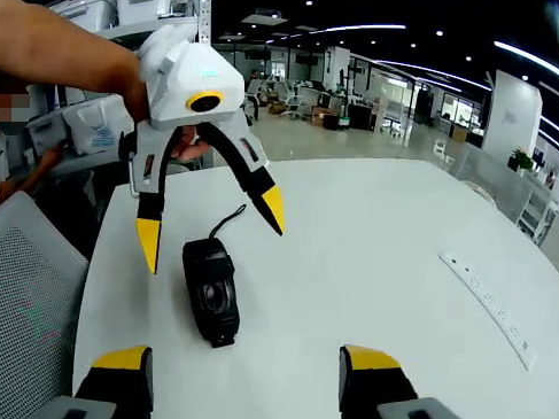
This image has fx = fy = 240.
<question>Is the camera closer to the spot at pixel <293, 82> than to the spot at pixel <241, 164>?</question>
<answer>No</answer>
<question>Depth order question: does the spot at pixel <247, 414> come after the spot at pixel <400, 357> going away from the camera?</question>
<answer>No</answer>
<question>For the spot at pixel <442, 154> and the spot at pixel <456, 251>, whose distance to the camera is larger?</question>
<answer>The spot at pixel <442, 154></answer>
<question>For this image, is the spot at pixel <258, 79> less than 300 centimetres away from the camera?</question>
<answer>No</answer>
